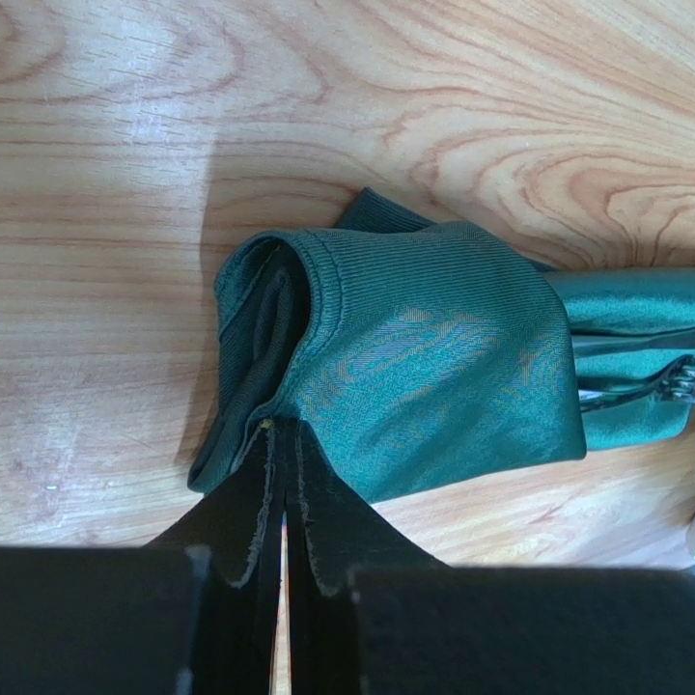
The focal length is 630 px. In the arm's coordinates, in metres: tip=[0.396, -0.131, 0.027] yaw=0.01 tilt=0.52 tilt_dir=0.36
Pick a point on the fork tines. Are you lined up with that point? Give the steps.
Fork tines: at (681, 380)
Spot straight below the gripper: (256, 389)
Error right in the picture ≈ 0.190 m
Error up in the picture ≈ -0.068 m
Picture right, in the arm's axes = (cos(yaw), sin(yaw)) = (cos(0.01), sin(0.01)) = (1.000, 0.010)
Picture up, in the arm's axes = (-sin(yaw), cos(yaw)) = (-0.010, 1.000)
Move = error right × picture right + error up × picture up = 0.190 × (1.000, 0.010) + (-0.068) × (-0.010, 1.000) = (0.191, -0.066) m
Goal = tip + move = (0.396, -0.131) + (0.191, -0.066) = (0.587, -0.197) m
Distance to move = √(0.191² + (-0.066)²) = 0.202 m
Lined up (within 0.02 m)? 0.202 ≥ 0.02, so no
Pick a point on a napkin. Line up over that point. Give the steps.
Napkin: at (417, 363)
Spot straight below the gripper: (256, 389)
Error right in the picture ≈ 0.032 m
Error up in the picture ≈ 0.013 m
Picture right, in the arm's axes = (cos(yaw), sin(yaw)) = (cos(0.01), sin(0.01)) = (1.000, 0.010)
Picture up, in the arm's axes = (-sin(yaw), cos(yaw)) = (-0.010, 1.000)
Move = error right × picture right + error up × picture up = 0.032 × (1.000, 0.010) + 0.013 × (-0.010, 1.000) = (0.032, 0.013) m
Goal = tip + move = (0.396, -0.131) + (0.032, 0.013) = (0.428, -0.118) m
Distance to move = √(0.032² + 0.013²) = 0.035 m
Lined up to begin with (within 0.02 m)? 0.035 ≥ 0.02, so no
